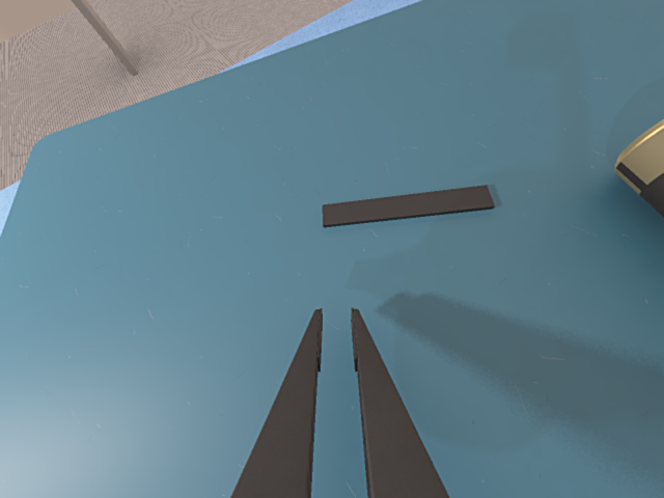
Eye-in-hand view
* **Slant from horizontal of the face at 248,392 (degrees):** 0 deg
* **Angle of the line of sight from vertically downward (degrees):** 28 deg
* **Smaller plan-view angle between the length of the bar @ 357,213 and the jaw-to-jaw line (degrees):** 1 deg
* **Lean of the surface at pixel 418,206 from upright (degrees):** 90 deg
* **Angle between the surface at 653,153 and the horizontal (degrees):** 76 deg
